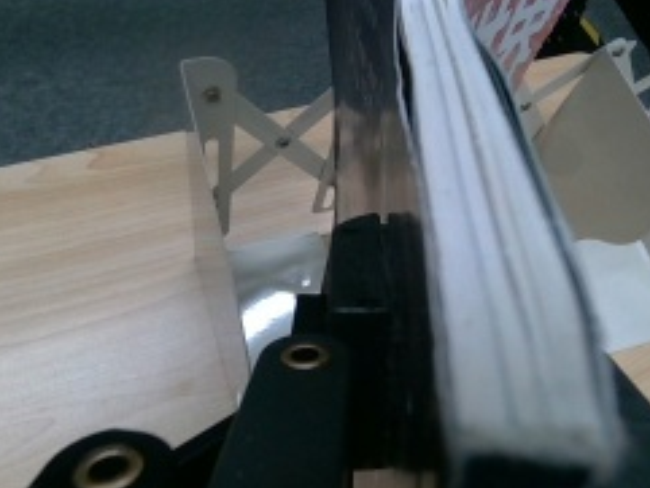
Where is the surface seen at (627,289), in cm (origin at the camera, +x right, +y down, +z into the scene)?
(22.5, 3.4, 42.8)

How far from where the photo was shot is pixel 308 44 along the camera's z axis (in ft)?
4.604

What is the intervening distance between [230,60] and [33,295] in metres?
1.077

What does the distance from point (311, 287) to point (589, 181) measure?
0.186 metres

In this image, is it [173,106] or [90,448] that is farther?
[173,106]

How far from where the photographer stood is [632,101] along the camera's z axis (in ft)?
1.009

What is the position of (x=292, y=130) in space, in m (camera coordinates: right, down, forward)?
(-0.017, -0.060, 0.307)

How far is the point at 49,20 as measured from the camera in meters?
1.300

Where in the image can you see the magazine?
(473, 241)

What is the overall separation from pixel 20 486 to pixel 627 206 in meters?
0.362

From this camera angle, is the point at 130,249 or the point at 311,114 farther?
the point at 130,249

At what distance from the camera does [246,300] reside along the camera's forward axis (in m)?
0.375

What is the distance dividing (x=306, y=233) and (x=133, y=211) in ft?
0.381

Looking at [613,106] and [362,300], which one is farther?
[613,106]

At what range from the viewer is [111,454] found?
6.4cm

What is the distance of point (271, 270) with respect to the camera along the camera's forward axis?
0.387 meters

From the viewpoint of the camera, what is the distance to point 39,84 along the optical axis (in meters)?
1.213

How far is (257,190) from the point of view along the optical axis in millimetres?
416
